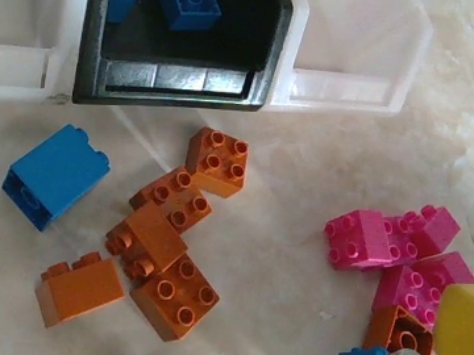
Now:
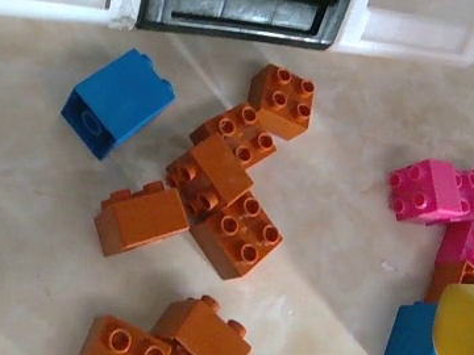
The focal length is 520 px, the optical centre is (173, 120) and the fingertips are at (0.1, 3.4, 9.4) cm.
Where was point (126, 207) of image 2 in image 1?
[63, 281]
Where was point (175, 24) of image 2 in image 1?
[110, 97]
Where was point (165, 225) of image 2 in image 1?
[101, 295]
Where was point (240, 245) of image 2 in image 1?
[177, 308]
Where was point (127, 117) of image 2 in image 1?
[63, 192]
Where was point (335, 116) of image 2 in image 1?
[271, 171]
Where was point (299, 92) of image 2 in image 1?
[233, 153]
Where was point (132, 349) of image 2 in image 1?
out of view
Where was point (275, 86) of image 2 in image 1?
[209, 148]
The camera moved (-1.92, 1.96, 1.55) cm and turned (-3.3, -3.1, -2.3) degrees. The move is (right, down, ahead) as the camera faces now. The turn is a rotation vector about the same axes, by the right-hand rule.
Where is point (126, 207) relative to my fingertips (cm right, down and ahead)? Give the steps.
Match in image 1: (63, 281)
Lens distortion: small
With the camera's turn undone = (63, 281) rotated by (3.3, 3.1, 2.3) degrees = (88, 243)
Shift in x = 88 - 126 = -38 px
Pixels from centre = 88 - 173 = -85 px
Depth = (focal length * move right - pixels from centre * move ahead) / shift = (520 * (-1.92) - (-85) * 1.55) / (-38) = (-998.4 - (-131.75)) / (-38) = -866.65 / (-38) = 22.8 cm
Right of the camera = (x - centre x) * depth / focal length = (126 - 173) * 22.8 / 520 = -2.1 cm
Down from the camera = (y - centre y) * depth / focal length = (207 - 120) * 22.8 / 520 = 3.8 cm
From the fingertips = (right, down, depth) - fingertips = (-2.1, 3.8, 22.8) - (0.1, 3.4, 9.4) = (-2.2, 0.4, 13.4) cm
Would closing now pinch that exact spot? no
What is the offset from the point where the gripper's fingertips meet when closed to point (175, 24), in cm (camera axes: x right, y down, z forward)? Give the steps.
Match in image 1: (110, 97)
Lens distortion: small
With the camera's turn undone = (110, 97) rotated by (3.3, 3.1, 2.3) degrees = (140, 65)
Shift in y = 65 - 24 = 41 px
Pixels from centre = 65 - 120 = -55 px
Depth = (focal length * move down - pixels from centre * move ahead) / shift = (520 * 1.96 - (-55) * 1.55) / 41 = (1019.2 - (-85.25)) / 41 = 1104.45 / 41 = 26.9 cm
Right of the camera = (x - centre x) * depth / focal length = (175 - 173) * 26.9 / 520 = 0.1 cm
Down from the camera = (y - centre y) * depth / focal length = (24 - 120) * 26.9 / 520 = -5.0 cm
From the fingertips = (right, down, depth) - fingertips = (0.1, -5.0, 26.9) - (0.1, 3.4, 9.4) = (0.0, -8.4, 17.5) cm
Would closing now pinch that exact spot? no
